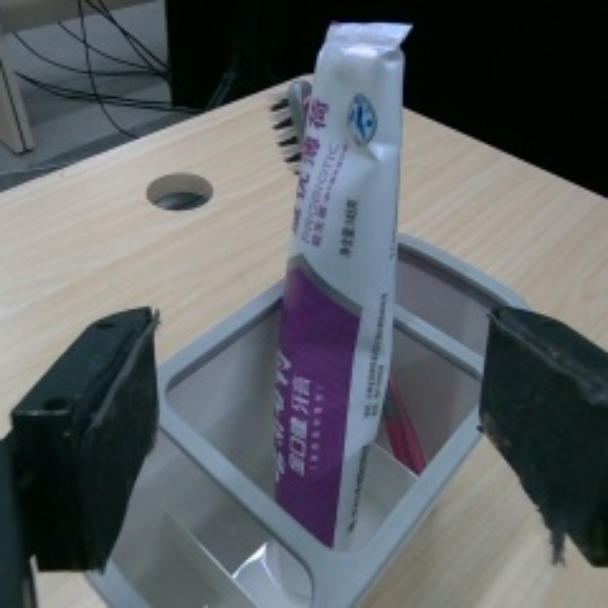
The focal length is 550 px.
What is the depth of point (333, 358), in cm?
17.2
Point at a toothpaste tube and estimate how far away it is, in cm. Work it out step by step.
Position in the image: (343, 244)
Edges: (288, 279), (394, 287)
Size in the image = √((394 − 288)² + (287 − 279)²) = 106 px
True size ≈ 3.1 cm
Depth = focal length × true size ÷ size in the image = 550 × 3.1 ÷ 106 = 16.1 cm
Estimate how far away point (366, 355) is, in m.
0.170
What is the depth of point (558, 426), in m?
0.078
